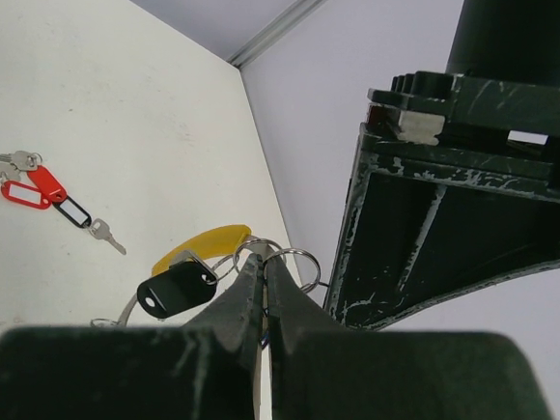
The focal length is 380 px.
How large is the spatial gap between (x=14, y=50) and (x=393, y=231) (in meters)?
0.51

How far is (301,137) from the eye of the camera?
2.667 ft

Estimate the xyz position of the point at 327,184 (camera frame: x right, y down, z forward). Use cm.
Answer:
(9.6, -5.0, 76.3)

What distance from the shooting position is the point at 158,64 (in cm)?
65.8

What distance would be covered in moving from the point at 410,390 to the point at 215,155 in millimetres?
674

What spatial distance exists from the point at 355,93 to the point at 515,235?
68.7cm

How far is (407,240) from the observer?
4.70 inches

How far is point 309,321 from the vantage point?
0.269ft

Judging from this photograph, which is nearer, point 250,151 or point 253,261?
point 253,261

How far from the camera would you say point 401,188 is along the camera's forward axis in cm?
11.2

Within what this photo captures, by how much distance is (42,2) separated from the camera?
0.50 m

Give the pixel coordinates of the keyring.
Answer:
(294, 256)

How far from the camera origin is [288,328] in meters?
0.08

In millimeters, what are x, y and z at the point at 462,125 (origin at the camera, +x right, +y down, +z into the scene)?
(47, -22, 98)

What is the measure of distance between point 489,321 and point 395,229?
1.868 feet

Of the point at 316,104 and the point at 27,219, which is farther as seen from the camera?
the point at 316,104

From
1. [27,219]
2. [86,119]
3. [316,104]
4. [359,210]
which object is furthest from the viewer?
[316,104]

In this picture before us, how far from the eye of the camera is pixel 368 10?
762mm
